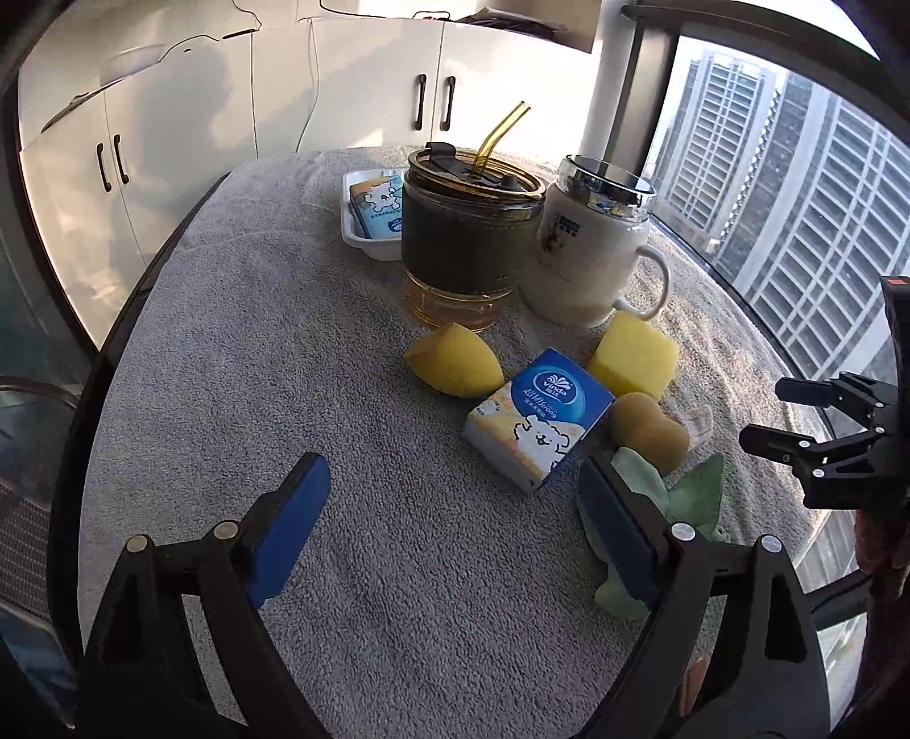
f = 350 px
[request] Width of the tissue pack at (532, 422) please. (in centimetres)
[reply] It's about 4.9 centimetres across.
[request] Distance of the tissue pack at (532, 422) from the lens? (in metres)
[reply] The camera is 0.173 metres from the tissue pack at (532, 422).
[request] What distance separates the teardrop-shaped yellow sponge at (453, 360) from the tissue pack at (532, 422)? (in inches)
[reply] I get 2.1 inches.
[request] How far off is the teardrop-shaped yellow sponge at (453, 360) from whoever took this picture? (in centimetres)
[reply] Somewhere near 18.8 centimetres.
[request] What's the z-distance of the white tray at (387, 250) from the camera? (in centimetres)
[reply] Roughly 27.8 centimetres.
